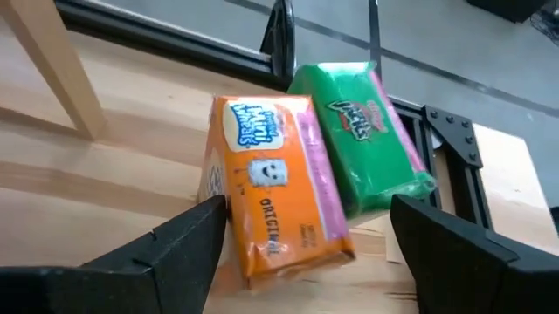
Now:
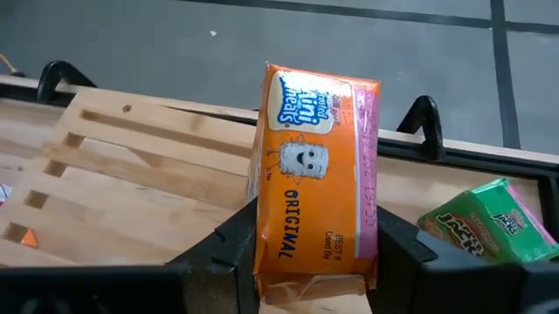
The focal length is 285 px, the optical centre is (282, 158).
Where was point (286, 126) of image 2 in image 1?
moved
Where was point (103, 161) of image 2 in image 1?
out of view
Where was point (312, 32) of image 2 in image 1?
[203, 14]
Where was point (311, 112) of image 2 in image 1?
moved
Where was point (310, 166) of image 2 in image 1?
moved
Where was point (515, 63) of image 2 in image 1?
[386, 82]
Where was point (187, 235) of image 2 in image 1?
out of view
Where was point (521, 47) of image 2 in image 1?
[391, 70]
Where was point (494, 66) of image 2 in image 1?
hidden
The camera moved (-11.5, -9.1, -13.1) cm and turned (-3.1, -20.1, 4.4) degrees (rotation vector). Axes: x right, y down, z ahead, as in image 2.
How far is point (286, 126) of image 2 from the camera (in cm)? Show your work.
Match in image 1: it moved, so can't triangulate
Estimated depth ~ 8.3 cm
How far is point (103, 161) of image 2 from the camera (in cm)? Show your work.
Match in image 1: out of view, so can't triangulate
Estimated depth ~ 23.8 cm
